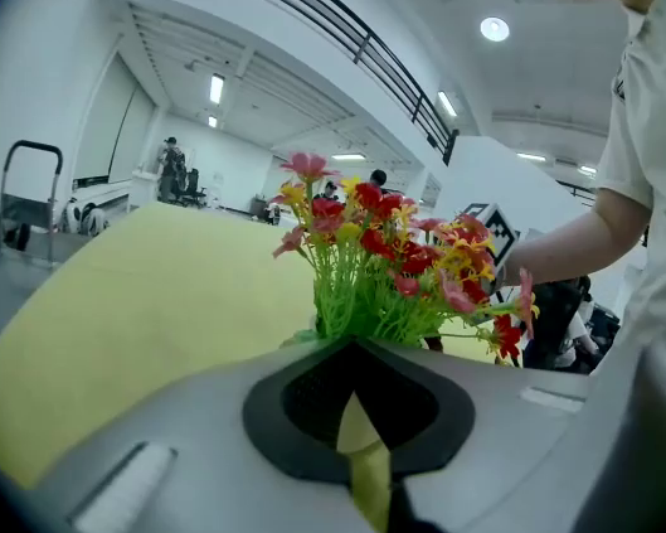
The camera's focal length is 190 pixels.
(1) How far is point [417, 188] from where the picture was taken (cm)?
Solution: 343.5 cm
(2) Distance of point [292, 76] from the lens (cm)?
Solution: 196.2 cm
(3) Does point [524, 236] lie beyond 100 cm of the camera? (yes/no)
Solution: yes
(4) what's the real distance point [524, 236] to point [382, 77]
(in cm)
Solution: 369.7 cm
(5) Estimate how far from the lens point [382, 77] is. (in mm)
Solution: 2056 mm
